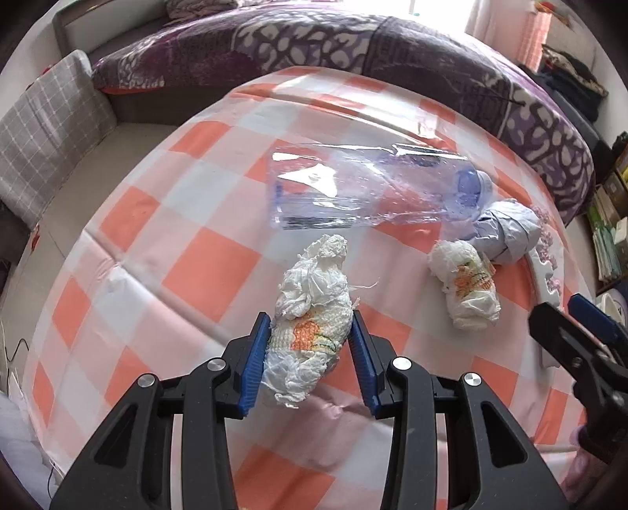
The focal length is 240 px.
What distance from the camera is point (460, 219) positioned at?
0.167m

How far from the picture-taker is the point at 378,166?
0.152 m

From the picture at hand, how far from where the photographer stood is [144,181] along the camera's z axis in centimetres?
19.6

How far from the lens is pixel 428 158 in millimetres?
161

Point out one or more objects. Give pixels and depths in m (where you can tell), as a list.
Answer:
- clear plastic bottle [364, 192]
- crumpled white tissue wad [309, 314]: 0.107 m

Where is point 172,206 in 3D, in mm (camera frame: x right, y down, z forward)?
(-119, -46, 183)

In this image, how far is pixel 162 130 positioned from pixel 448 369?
3.301 ft

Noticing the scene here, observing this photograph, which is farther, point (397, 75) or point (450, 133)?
point (397, 75)

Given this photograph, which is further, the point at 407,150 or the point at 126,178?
the point at 126,178

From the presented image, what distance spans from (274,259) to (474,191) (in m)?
0.163

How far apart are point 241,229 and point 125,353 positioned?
13.2cm

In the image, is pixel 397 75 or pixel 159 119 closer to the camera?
pixel 397 75

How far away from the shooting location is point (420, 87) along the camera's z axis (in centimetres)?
29.7

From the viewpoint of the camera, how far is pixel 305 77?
29.0cm

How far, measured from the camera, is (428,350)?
0.138 metres

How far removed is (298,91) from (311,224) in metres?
0.216

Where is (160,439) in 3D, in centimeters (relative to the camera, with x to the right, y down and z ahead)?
(-4.7, 5.6, 4.9)

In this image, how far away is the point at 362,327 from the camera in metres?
0.103
